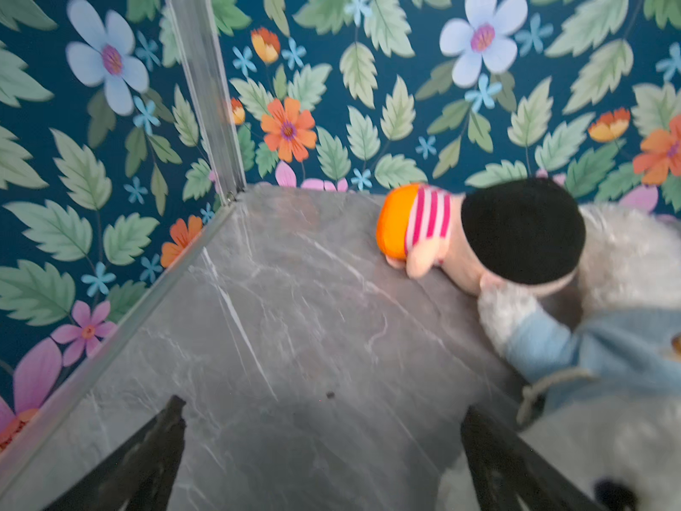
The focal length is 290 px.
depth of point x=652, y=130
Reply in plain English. In camera coordinates, point x=652, y=130 has a depth of 36.7 cm.
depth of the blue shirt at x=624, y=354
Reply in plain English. In camera coordinates, the blue shirt at x=624, y=354 has a depth of 14.8 cm.
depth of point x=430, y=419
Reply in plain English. In camera coordinates, point x=430, y=419 has a depth of 19.9 cm.
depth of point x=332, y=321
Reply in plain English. In camera coordinates, point x=332, y=321 has a depth of 26.1 cm.
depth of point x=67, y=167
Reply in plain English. In camera coordinates, point x=67, y=167 has a depth of 25.2 cm.
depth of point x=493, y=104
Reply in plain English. In camera coordinates, point x=493, y=104 has a depth of 37.8 cm.
